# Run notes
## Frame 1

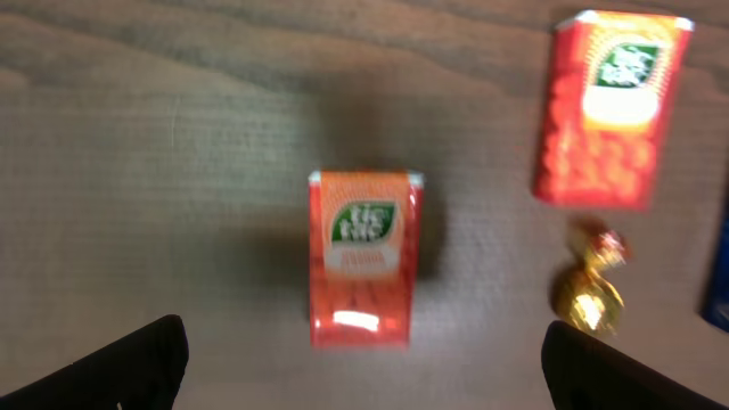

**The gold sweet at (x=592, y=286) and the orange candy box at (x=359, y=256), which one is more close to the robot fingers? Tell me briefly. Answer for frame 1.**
Go with the orange candy box.

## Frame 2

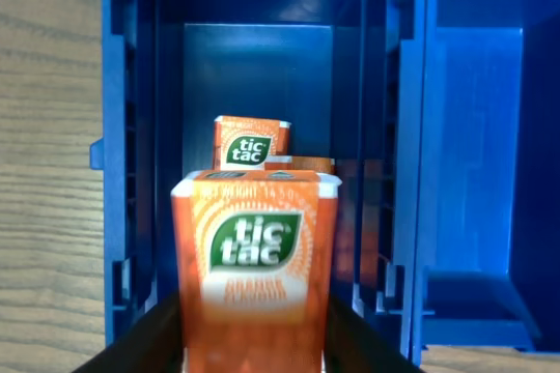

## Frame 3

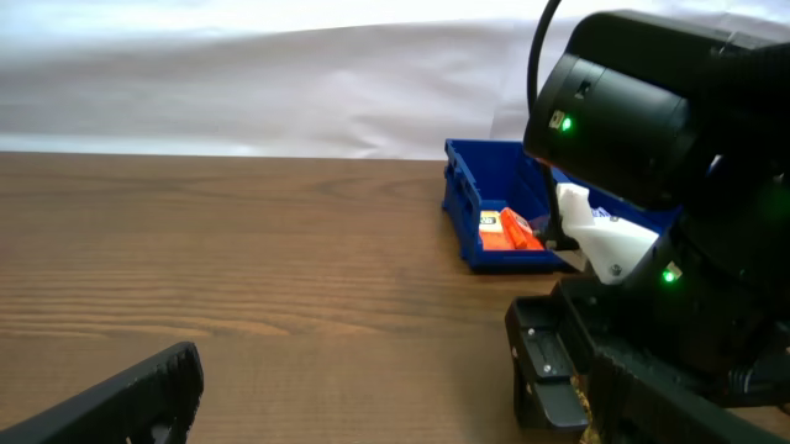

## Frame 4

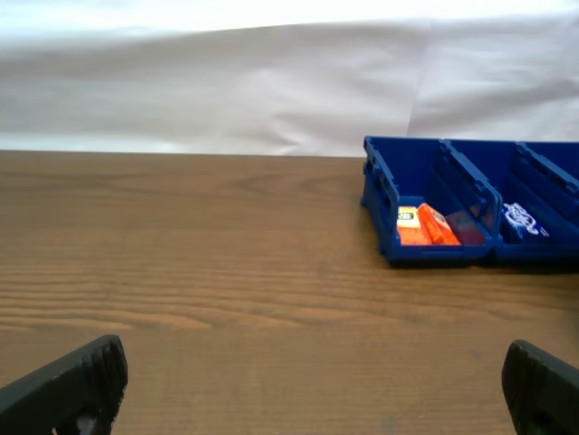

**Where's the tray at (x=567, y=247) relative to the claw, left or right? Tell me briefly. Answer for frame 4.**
Easy: right.

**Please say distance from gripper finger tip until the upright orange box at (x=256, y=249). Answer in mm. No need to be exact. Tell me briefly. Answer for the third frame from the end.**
approx 28 mm

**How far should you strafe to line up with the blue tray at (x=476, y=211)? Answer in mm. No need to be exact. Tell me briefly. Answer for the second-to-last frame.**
66 mm right, more or less.

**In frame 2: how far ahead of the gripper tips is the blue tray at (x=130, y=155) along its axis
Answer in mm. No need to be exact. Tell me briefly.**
30 mm.

